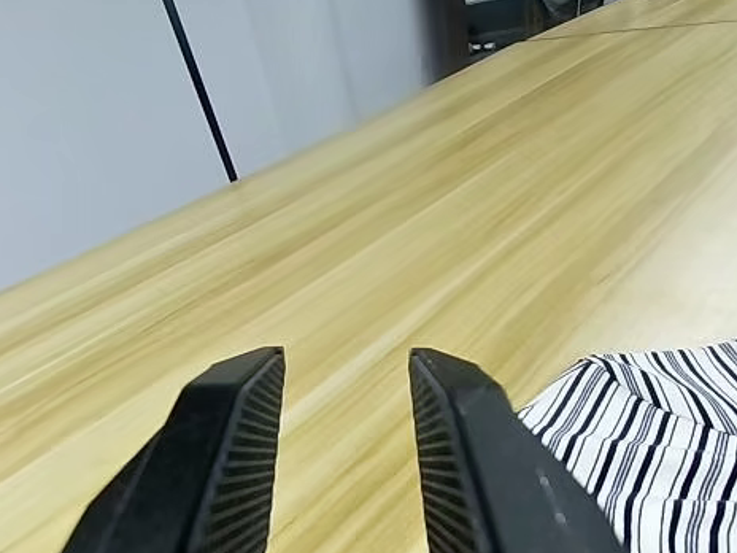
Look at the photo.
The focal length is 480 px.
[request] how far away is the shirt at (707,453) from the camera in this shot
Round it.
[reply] Looks like 25 centimetres.
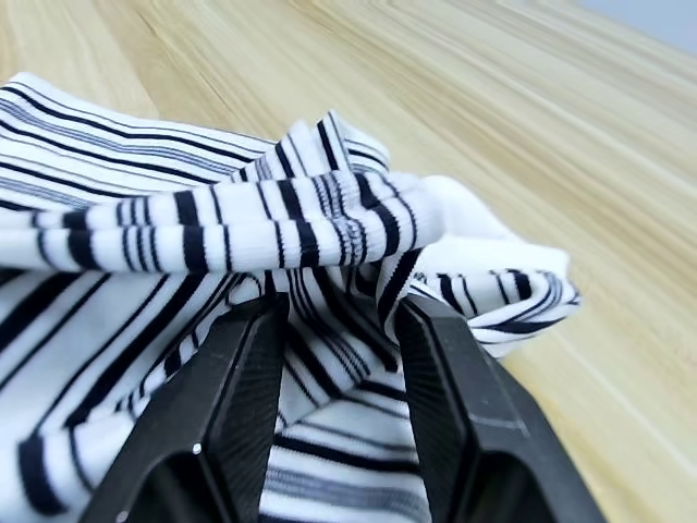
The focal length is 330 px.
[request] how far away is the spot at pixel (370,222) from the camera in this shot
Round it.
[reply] Looks like 7 centimetres.
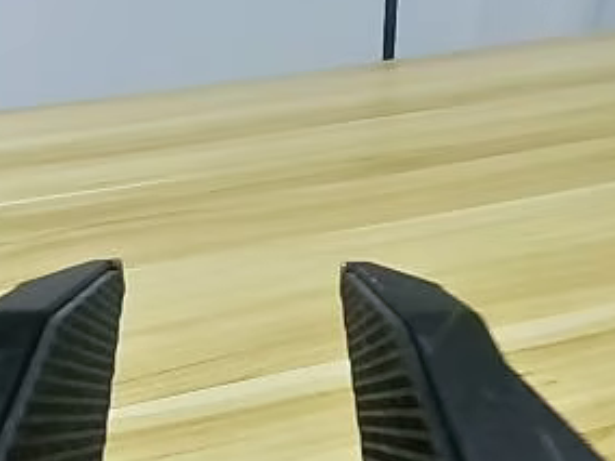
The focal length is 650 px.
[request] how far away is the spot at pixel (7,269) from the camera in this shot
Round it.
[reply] Looks like 40 centimetres.
